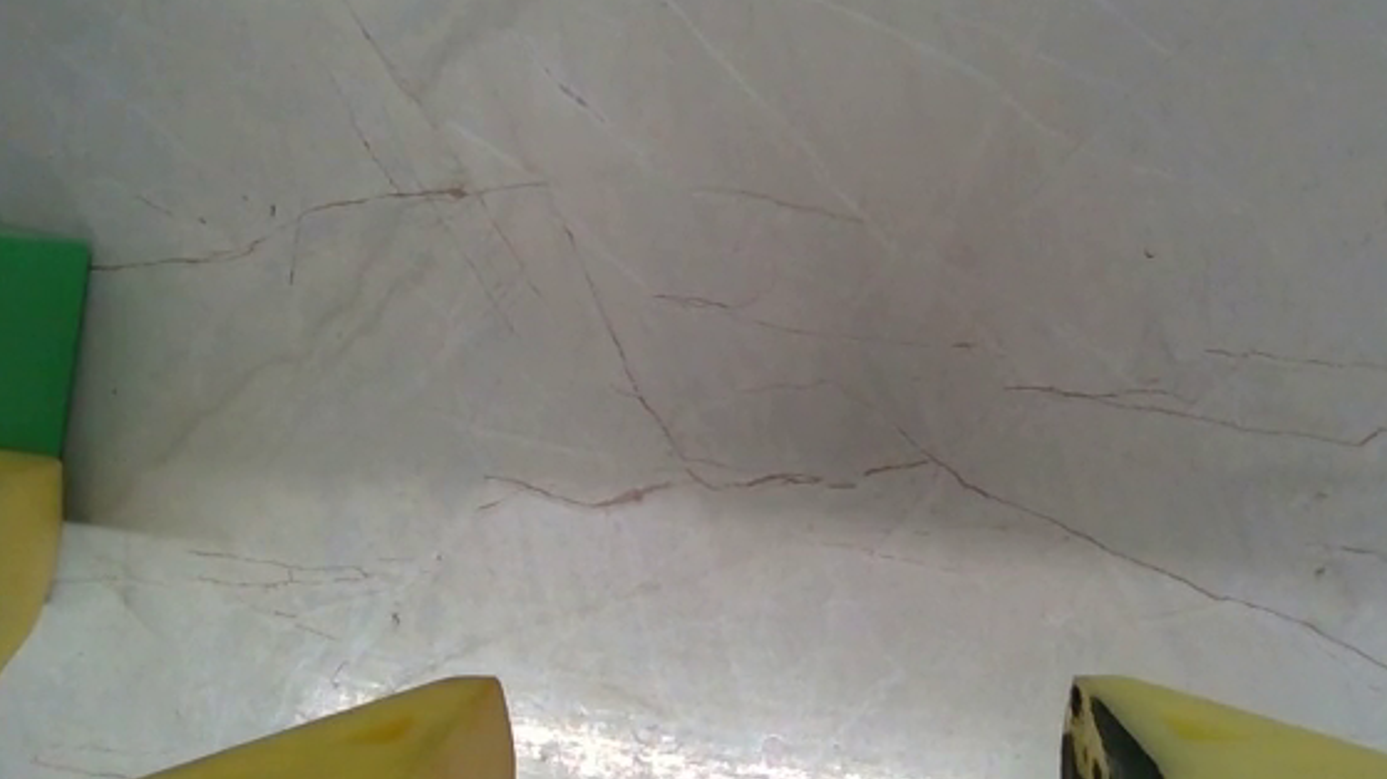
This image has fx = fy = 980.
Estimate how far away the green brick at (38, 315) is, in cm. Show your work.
True size ≈ 3.5 cm
Edges: (38, 236), (38, 452)
Size in pixels = 452 − 236 = 216 px
Depth = focal length × true size / size in pixels = 980 × 3.5 / 216 = 15.9 cm
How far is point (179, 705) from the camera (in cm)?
16.2
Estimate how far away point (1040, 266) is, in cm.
13.9
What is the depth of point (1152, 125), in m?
0.136
